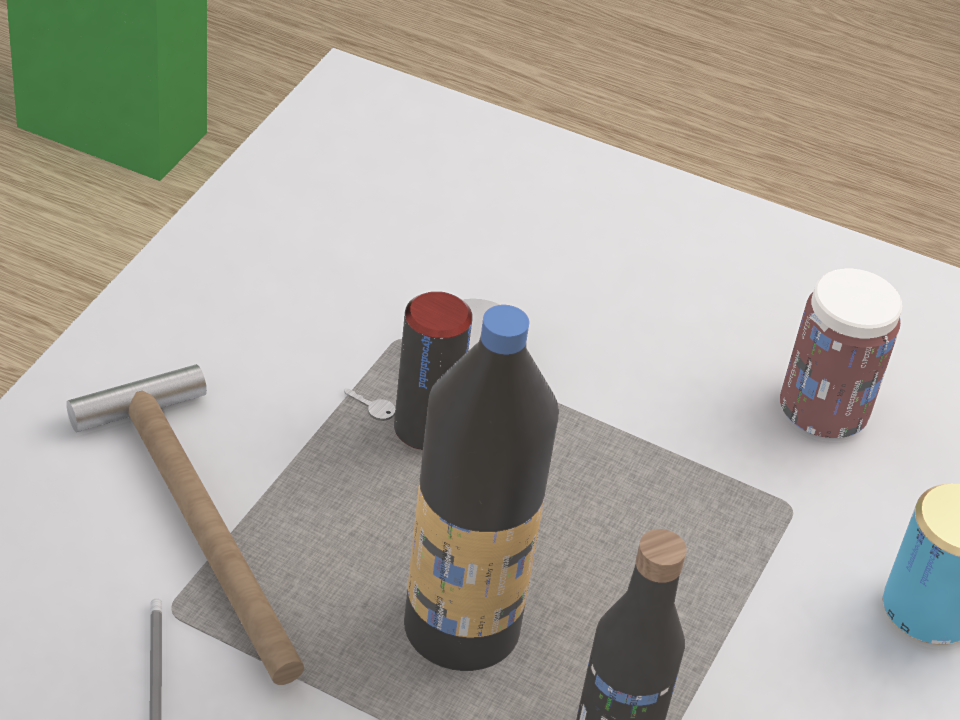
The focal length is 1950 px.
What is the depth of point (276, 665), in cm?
139.4
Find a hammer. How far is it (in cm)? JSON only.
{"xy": [193, 501], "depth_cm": 149.5}
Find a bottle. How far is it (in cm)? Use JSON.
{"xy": [480, 498], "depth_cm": 130.5}
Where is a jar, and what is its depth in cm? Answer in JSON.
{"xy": [841, 353], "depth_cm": 157.7}
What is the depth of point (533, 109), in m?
3.080
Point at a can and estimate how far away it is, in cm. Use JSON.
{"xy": [427, 356], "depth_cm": 151.4}
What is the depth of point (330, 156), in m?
1.860
